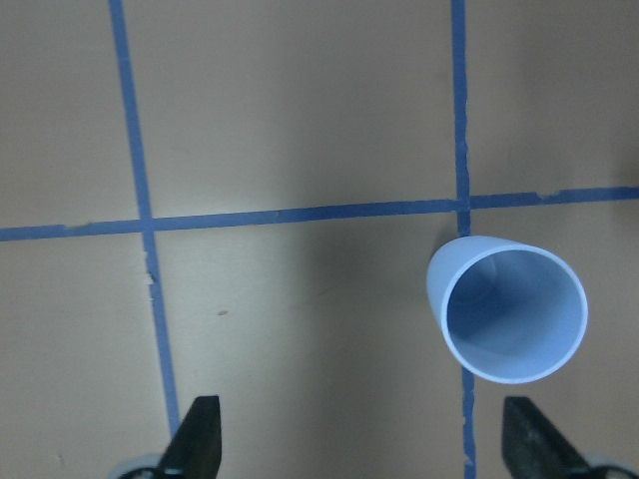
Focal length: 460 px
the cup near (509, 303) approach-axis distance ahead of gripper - 17.0 centimeters
